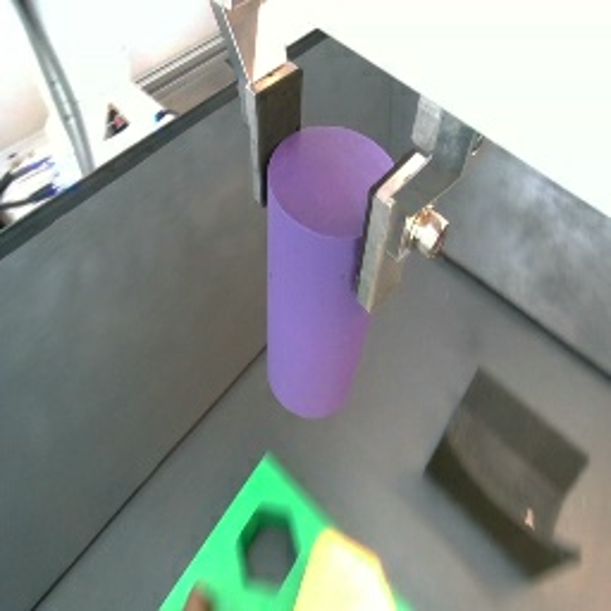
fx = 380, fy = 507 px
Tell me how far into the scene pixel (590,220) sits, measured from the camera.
0.454 meters.
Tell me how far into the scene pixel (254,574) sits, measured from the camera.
0.351 meters.
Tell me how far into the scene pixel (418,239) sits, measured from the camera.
0.112 meters.
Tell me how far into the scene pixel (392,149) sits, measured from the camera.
0.577 meters.
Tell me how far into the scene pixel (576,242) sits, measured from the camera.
0.461 meters.
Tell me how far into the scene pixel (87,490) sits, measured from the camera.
0.362 meters.
